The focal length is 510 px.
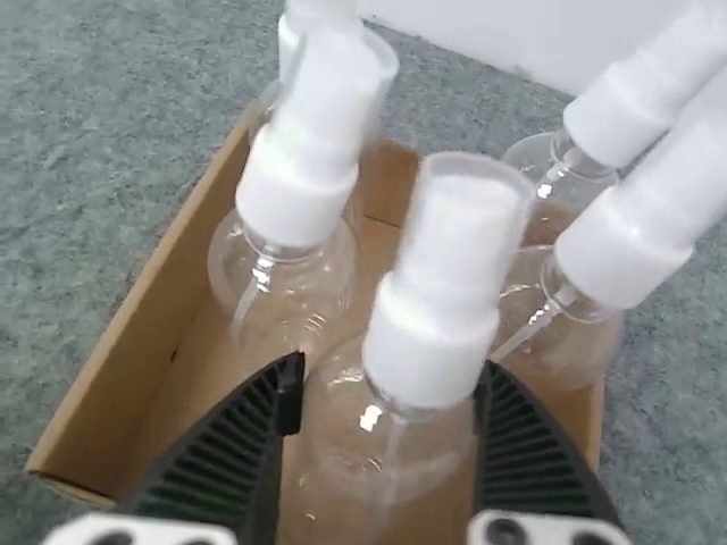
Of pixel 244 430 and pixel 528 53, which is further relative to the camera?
pixel 528 53

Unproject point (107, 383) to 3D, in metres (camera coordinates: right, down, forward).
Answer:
(-0.098, 0.041, 0.190)

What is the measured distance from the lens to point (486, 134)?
1.201 ft

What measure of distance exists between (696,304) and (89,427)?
1.121ft

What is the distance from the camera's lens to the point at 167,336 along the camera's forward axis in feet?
0.754

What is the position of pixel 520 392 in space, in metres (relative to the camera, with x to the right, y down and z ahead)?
(0.032, 0.026, 0.110)

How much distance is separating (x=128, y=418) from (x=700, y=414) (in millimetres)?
298

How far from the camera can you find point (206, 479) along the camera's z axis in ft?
0.285

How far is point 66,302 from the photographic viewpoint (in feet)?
0.814

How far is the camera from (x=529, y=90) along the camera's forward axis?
1.315ft

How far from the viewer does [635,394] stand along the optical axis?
29.2 cm

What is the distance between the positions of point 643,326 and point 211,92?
12.33 inches

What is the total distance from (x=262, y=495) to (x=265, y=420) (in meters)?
0.015

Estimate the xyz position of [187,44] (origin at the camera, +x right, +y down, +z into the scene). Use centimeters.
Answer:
(-12.9, -15.8, 35.6)

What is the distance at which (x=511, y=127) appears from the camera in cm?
37.3

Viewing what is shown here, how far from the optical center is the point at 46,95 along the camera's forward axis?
31.6cm

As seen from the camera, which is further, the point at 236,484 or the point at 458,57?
the point at 458,57

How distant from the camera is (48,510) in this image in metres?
0.202

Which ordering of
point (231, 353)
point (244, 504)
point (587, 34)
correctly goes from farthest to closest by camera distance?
point (587, 34)
point (231, 353)
point (244, 504)

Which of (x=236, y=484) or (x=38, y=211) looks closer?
(x=236, y=484)

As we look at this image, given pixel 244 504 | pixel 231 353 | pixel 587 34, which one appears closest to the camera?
pixel 244 504

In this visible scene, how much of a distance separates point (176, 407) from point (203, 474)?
6.31 inches

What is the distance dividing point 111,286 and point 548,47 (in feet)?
1.115
